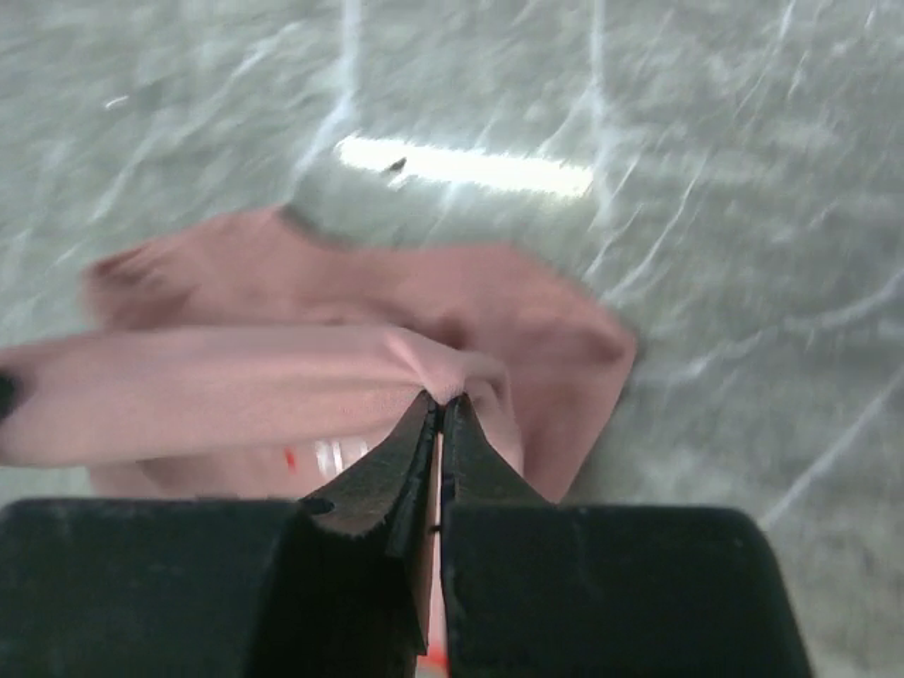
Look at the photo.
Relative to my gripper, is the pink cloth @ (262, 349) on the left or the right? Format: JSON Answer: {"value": "left"}
